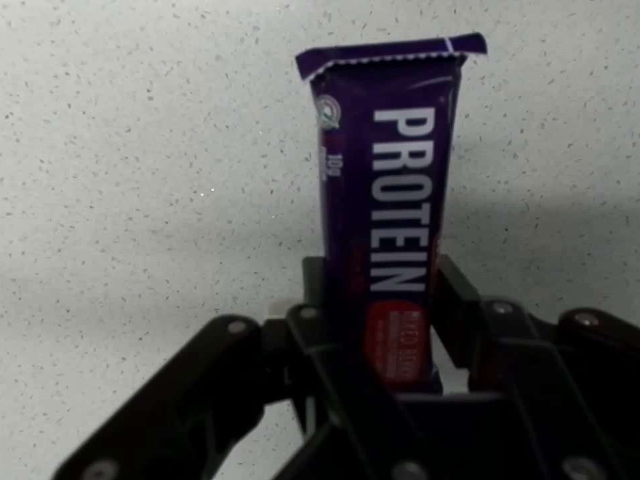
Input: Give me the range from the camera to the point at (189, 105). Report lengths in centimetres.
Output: 28.3 centimetres
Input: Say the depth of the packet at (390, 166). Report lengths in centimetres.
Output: 12.7 centimetres
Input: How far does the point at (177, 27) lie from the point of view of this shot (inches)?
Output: 10.6 inches
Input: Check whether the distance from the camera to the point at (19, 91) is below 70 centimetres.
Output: Yes
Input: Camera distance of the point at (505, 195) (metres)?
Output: 0.310 metres
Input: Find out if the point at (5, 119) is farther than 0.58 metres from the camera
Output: No
